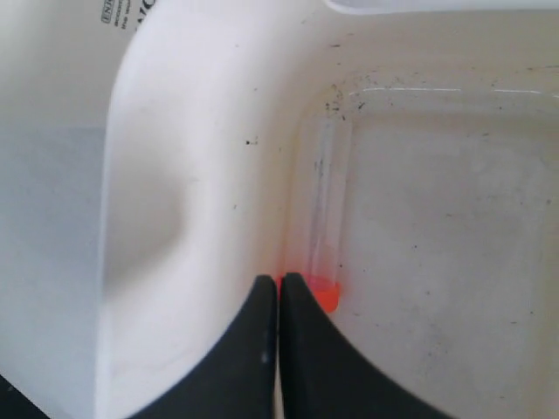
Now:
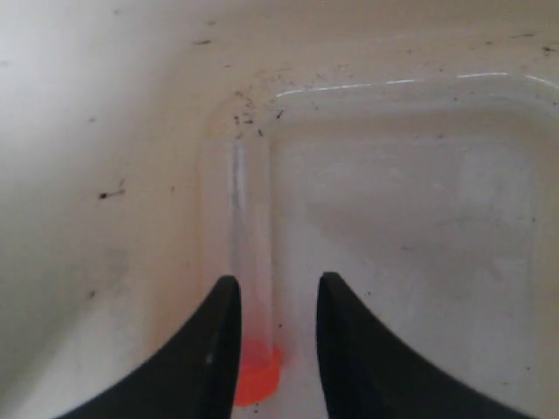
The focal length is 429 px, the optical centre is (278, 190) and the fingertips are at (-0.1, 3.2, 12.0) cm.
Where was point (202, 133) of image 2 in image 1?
[304, 112]
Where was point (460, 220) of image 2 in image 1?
[493, 197]
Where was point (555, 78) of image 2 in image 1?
out of view
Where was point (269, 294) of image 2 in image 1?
[337, 240]
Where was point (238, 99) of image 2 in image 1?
[332, 90]
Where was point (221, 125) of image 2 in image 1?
[316, 109]
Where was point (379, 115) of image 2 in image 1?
[440, 114]
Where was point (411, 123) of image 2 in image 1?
[464, 122]
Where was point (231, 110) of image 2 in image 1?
[324, 98]
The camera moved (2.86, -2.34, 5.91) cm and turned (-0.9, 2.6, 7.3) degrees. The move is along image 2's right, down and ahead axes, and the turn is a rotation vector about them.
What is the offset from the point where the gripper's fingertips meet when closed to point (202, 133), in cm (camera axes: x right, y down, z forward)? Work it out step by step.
Same point in image 1: (304, 112)
Lens distortion: small
With the camera's turn undone = (304, 112) rotated by (0.9, -2.6, -7.3) degrees = (274, 104)
Disparity in x = 274 - 202 = 72 px
Pixels from centre = 274 - 278 = -4 px
Depth = (focal length * move right - pixels from centre * move ahead) / disparity = (429 * 2.86 - (-4) * 5.91) / 72 = (1226.94 - (-23.64)) / 72 = 1250.58 / 72 = 17.4 cm
Right of the camera = (x - centre x) * depth / focal length = (202 - 278) * 17.4 / 429 = -3.1 cm
Down from the camera = (y - centre y) * depth / focal length = (133 - 190) * 17.4 / 429 = -2.3 cm
Offset = (right, down, depth) - fingertips = (-3.1, -2.3, 17.4) - (-0.1, 3.2, 12.0) = (-3.0, -5.5, 5.4) cm
Between the fingers? no
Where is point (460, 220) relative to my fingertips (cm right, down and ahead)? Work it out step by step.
Same point in image 1: (493, 197)
Lens distortion: small
With the camera's turn undone = (493, 197) rotated by (0.9, -2.6, -7.3) degrees = (468, 165)
Disparity in y = 165 - 220 = -55 px
Pixels from centre = 165 - 190 = -25 px
Depth = (focal length * move down - pixels from centre * move ahead) / disparity = (429 * (-2.34) - (-25) * 5.91) / (-55) = (-1003.86 - (-147.75)) / (-55) = -856.11 / (-55) = 15.6 cm
Right of the camera = (x - centre x) * depth / focal length = (460 - 278) * 15.6 / 429 = 6.6 cm
Down from the camera = (y - centre y) * depth / focal length = (220 - 190) * 15.6 / 429 = 1.1 cm
Offset = (right, down, depth) - fingertips = (6.6, 1.1, 15.6) - (-0.1, 3.2, 12.0) = (6.7, -2.1, 3.6) cm
Between the fingers? no
